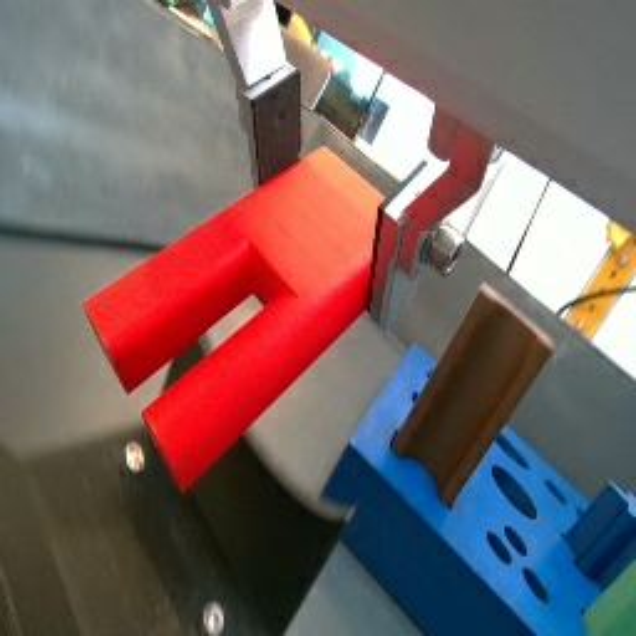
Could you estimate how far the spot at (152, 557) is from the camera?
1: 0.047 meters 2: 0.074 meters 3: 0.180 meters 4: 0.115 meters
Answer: 3
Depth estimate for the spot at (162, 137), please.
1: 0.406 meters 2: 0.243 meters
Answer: 1
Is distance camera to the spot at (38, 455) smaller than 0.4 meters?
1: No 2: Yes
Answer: 2
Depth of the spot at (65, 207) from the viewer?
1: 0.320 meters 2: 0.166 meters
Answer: 1
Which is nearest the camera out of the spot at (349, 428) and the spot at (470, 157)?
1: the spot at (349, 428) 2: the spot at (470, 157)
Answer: 2
